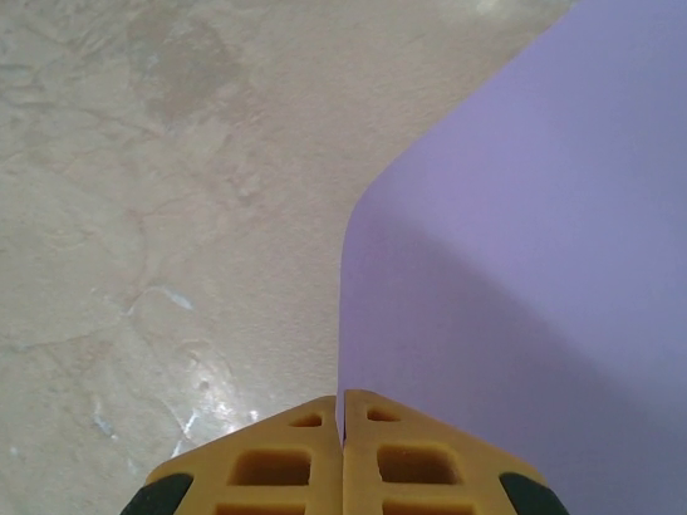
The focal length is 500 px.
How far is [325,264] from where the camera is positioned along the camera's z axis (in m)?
0.15

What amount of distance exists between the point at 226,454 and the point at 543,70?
134mm

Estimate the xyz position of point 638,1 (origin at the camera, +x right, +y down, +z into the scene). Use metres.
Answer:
(0.084, -0.073, 0.137)

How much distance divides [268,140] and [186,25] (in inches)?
2.94

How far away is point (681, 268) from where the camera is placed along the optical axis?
0.11 meters

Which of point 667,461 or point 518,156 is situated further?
point 518,156

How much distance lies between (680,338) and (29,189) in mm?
232

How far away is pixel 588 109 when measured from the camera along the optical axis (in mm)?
125

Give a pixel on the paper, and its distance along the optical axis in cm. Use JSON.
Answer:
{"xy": [548, 266], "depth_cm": 11.6}

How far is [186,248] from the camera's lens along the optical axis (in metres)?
0.17

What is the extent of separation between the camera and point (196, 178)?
17.9 centimetres

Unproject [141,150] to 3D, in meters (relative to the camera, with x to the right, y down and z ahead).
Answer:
(-0.079, -0.042, 0.192)

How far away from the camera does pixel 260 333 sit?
154mm

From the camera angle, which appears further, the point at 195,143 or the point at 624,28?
the point at 195,143

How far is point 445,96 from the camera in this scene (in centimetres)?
15.7

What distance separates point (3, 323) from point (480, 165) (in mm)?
183

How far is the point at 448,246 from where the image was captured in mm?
126

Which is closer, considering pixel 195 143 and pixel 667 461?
pixel 667 461
